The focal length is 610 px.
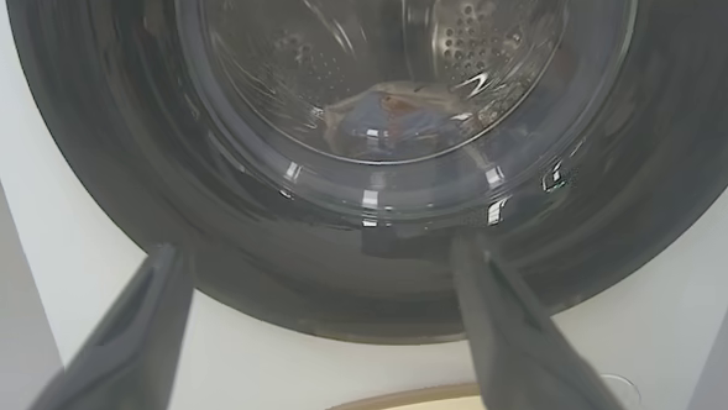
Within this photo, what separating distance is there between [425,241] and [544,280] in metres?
0.091

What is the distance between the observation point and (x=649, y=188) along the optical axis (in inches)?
16.60

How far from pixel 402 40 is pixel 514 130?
111 mm

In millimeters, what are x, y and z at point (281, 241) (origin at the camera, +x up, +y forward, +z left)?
(-28, 449, 60)

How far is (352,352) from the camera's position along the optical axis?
0.540 m

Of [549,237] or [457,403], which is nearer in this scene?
[549,237]

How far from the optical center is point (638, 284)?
51.5cm

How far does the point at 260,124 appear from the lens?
44.8 cm

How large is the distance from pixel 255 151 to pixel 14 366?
1.808 feet

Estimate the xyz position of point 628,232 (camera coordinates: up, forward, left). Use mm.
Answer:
(-20, 433, -189)

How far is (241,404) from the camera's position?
57.4cm

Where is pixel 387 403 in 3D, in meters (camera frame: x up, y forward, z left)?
(-0.177, 0.540, -0.022)

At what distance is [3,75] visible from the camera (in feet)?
1.339

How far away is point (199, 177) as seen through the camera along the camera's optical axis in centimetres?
43.1

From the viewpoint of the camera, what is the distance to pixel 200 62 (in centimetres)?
42.5

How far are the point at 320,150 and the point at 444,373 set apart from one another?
243mm

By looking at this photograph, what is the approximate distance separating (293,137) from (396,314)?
15.7 centimetres

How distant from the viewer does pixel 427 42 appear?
16.63 inches

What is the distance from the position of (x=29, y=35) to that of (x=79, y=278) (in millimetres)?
218

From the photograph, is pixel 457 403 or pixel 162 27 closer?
pixel 162 27
